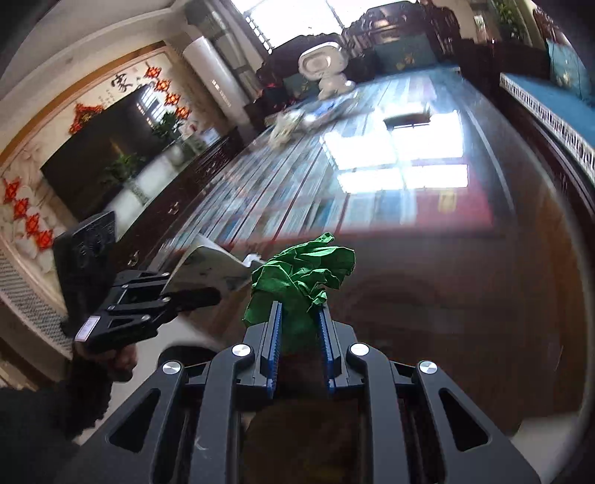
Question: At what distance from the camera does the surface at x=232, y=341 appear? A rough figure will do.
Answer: 9 in.

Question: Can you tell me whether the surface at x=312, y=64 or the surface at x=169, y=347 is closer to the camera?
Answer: The surface at x=169, y=347.

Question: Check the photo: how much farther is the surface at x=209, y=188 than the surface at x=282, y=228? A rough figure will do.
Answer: 16 in.

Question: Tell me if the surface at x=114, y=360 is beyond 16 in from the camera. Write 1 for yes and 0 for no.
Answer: 0

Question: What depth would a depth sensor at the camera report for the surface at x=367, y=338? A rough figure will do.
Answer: 7 in.

